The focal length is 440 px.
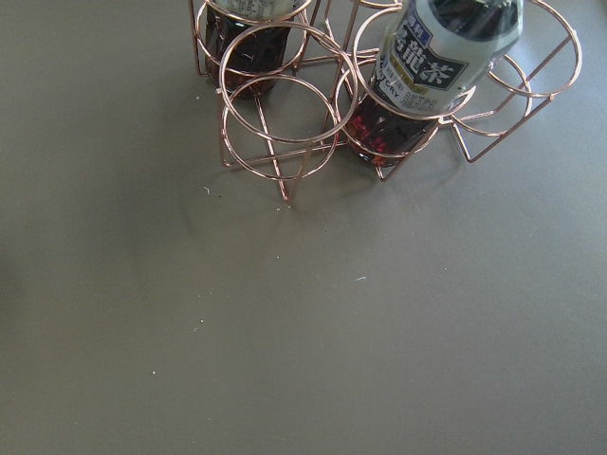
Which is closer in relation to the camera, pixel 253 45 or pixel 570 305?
pixel 253 45

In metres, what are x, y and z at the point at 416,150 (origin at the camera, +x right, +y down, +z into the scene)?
(0.090, -0.064, 0.351)

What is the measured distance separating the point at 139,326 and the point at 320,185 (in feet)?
0.60

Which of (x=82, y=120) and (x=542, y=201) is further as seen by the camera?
(x=542, y=201)

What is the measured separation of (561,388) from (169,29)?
0.46 metres

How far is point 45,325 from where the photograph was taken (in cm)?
32.0

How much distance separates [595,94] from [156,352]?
494 millimetres

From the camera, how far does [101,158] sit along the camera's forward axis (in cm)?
35.9

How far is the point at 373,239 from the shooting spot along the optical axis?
1.240ft

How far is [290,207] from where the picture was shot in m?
0.37

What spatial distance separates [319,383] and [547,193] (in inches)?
10.96

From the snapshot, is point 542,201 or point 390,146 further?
point 542,201

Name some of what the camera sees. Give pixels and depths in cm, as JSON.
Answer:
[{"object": "copper bottle rack", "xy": [285, 123], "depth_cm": 39.3}]

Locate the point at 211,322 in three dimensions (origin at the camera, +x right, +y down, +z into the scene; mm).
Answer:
(-71, 71, 339)

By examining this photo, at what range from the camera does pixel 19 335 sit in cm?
31.6

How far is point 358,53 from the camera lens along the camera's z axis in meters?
0.42

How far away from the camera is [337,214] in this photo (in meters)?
0.38

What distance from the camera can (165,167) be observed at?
0.36 meters
